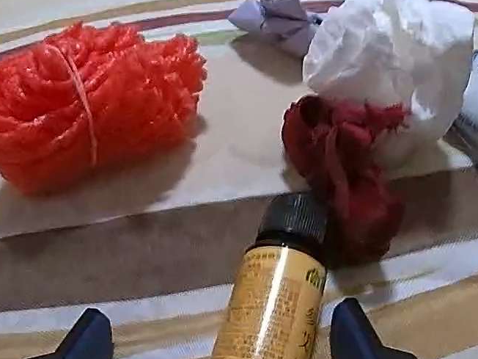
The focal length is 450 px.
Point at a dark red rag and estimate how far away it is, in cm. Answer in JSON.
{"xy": [342, 164], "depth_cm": 12.2}
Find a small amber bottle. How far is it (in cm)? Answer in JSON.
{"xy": [262, 347], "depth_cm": 9.7}
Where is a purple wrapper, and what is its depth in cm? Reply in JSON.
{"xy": [276, 16], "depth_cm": 18.0}
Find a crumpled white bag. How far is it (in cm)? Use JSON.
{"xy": [389, 61], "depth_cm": 12.5}
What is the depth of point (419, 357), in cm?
11.2
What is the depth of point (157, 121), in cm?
14.4
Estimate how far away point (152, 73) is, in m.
0.141
